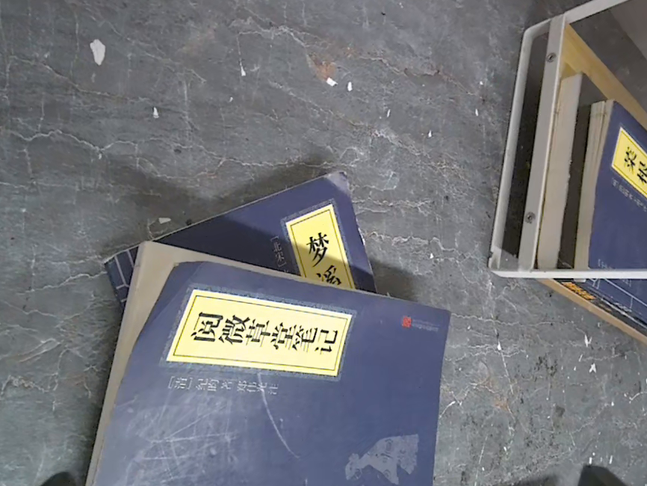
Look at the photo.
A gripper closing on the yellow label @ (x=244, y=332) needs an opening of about 3.1cm.
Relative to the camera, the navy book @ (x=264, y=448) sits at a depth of 23.6cm.
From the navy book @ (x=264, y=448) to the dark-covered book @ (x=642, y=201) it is 33.8cm.
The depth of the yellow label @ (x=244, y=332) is 22.3cm.
